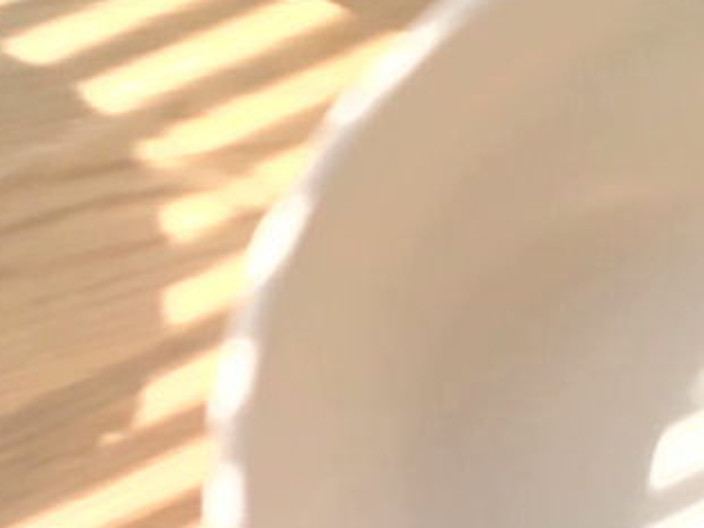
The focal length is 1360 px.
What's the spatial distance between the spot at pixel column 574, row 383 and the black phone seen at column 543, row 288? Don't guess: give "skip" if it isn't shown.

skip

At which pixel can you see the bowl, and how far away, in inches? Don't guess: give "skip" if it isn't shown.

column 518, row 466, 12.6 inches

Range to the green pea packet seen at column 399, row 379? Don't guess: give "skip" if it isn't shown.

skip

